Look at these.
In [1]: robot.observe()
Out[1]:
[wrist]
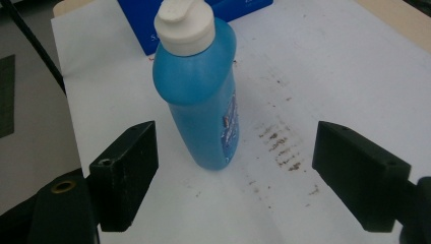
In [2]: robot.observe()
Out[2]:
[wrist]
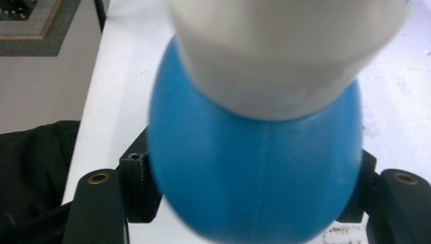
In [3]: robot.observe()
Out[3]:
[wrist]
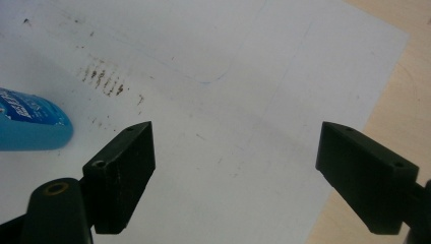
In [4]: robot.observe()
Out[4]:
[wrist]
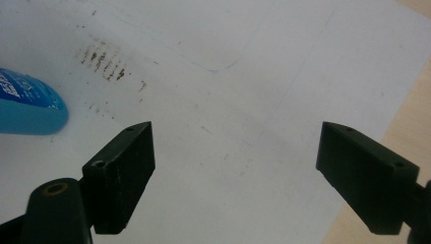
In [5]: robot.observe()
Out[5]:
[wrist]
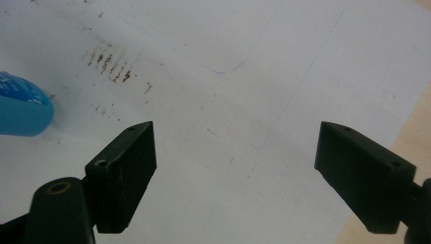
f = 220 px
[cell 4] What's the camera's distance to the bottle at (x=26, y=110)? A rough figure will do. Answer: The bottle at (x=26, y=110) lies at roughly 22 cm from the camera.
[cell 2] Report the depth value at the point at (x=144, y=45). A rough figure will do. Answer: Seen from the camera, the point at (x=144, y=45) lies at a depth of 28 cm.
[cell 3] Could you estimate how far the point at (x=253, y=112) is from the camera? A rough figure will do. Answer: The point at (x=253, y=112) has a depth from the camera of 29 cm.
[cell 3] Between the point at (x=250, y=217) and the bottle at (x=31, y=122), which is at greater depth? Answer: Between the point at (x=250, y=217) and the bottle at (x=31, y=122), the object deeper in the scene is the point at (x=250, y=217).
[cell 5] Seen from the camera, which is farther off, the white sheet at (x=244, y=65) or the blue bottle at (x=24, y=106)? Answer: Of the white sheet at (x=244, y=65) and the blue bottle at (x=24, y=106), the one with the larger depth is the white sheet.
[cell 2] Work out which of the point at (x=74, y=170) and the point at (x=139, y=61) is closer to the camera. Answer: Of the point at (x=74, y=170) and the point at (x=139, y=61), the camera is closer to the point at (x=74, y=170).
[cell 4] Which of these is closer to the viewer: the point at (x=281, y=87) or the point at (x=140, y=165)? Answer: Comparing how far the point at (x=281, y=87) and the point at (x=140, y=165) are from the camera, the nearer is the point at (x=140, y=165).
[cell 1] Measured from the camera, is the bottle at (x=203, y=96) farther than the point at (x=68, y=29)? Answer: no
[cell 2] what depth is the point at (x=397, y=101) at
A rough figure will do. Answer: In camera coordinates, the point at (x=397, y=101) has a depth of 24 cm.
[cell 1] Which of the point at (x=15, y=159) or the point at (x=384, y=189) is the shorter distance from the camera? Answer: Out of the point at (x=15, y=159) and the point at (x=384, y=189), closest to the camera is the point at (x=384, y=189).
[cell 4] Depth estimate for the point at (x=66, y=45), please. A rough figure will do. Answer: From where the picture was taken, the point at (x=66, y=45) is about 29 cm away.
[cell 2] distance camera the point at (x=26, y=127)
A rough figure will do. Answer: The point at (x=26, y=127) sits 91 cm from the camera.
